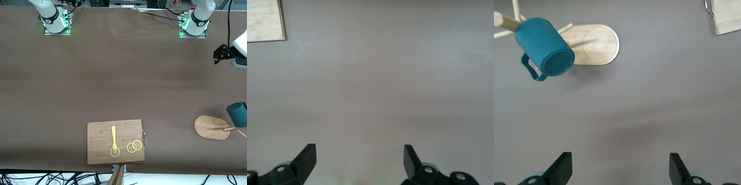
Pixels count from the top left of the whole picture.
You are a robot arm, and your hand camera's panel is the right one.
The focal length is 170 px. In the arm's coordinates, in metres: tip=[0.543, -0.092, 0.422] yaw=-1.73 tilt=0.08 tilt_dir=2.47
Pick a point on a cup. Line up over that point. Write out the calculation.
Cup: at (544, 47)
Spot straight below the gripper: (633, 92)
Error right in the picture: about -0.158 m
Error up in the picture: about 0.127 m
Picture right, in the arm's axes = (cos(yaw), sin(yaw)) = (cos(-1.73), sin(-1.73)) = (-0.159, -0.987)
Picture up, in the arm's axes = (-sin(yaw), cos(yaw)) = (0.987, -0.159)
Move = error right * picture right + error up * picture up = -0.158 * (-0.159, -0.987) + 0.127 * (0.987, -0.159) = (0.150, 0.136) m
New position = tip + move = (0.543, -0.092) + (0.150, 0.136) = (0.693, 0.044) m
Distance to move = sqrt(0.150^2 + 0.136^2) = 0.202 m
Lined up already (within 0.02 m)? 0.202 >= 0.02, so no
